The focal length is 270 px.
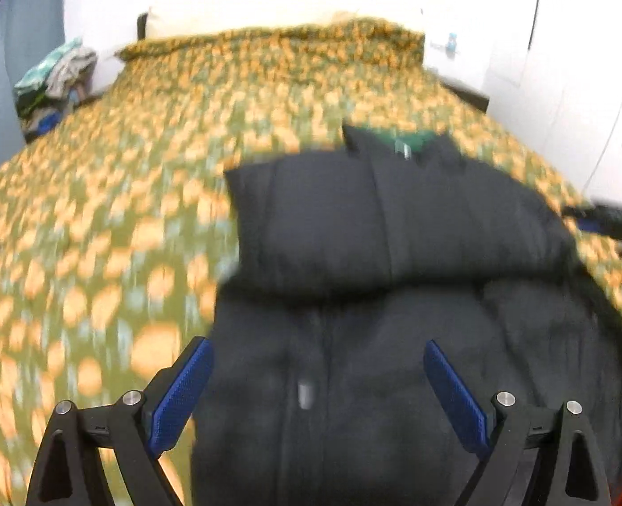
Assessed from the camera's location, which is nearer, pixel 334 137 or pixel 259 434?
pixel 259 434

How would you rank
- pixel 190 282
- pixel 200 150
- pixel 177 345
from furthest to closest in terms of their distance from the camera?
pixel 200 150, pixel 190 282, pixel 177 345

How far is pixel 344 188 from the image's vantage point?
0.282 m

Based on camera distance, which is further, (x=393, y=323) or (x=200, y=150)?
(x=200, y=150)

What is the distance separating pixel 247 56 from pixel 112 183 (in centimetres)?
99.7

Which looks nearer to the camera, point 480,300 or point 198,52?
point 480,300

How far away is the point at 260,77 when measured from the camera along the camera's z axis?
34.20 inches

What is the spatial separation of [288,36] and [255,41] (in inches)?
6.52

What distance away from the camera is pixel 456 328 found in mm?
205

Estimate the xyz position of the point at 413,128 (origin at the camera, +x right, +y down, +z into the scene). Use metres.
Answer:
(0.233, -0.290, 0.560)

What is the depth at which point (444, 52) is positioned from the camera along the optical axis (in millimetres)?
1349

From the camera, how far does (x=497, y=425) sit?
0.054m

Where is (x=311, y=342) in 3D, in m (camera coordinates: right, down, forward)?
(0.000, 0.070, 0.210)

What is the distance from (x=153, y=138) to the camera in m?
0.493

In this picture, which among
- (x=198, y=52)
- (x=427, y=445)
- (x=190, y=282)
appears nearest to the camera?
(x=427, y=445)

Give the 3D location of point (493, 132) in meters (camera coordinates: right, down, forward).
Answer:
(0.544, -0.368, 0.637)

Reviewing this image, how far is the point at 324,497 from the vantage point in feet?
0.398

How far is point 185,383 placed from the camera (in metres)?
0.081

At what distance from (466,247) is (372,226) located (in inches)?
3.94

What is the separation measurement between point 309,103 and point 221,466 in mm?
770

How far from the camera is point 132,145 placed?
473mm

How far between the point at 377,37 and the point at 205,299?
1538mm

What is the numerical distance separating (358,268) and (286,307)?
0.069 m
